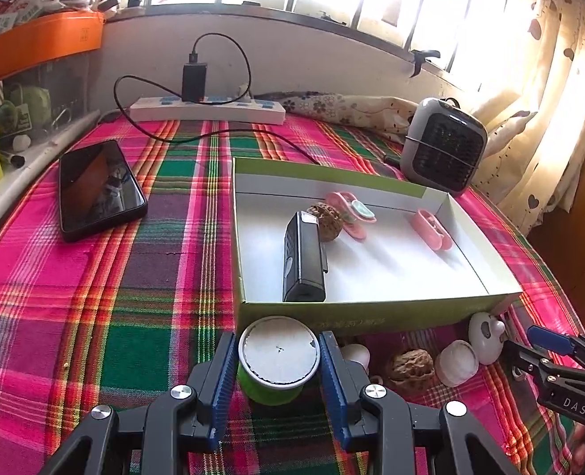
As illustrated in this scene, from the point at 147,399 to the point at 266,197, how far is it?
18.5 cm

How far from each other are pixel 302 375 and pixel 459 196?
0.43 m

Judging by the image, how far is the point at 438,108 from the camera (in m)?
0.30

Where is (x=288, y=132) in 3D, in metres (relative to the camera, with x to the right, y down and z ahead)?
(-0.004, -0.162, 0.400)

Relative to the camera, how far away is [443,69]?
20.73 inches

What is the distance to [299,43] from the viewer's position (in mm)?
451

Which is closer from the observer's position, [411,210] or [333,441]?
[333,441]

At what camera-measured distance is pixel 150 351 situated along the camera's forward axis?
11.6 centimetres

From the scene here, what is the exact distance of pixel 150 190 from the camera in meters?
0.22

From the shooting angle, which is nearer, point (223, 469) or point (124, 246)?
point (223, 469)

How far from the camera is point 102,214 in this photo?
0.17m

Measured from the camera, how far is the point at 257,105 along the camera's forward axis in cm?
41.8

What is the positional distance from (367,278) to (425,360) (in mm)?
81

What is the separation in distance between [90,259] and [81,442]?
14.0cm

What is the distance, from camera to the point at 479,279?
22.7cm

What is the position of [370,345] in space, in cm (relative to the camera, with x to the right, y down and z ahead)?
(4.7, 6.3, 14.9)

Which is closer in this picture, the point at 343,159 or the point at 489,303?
the point at 489,303
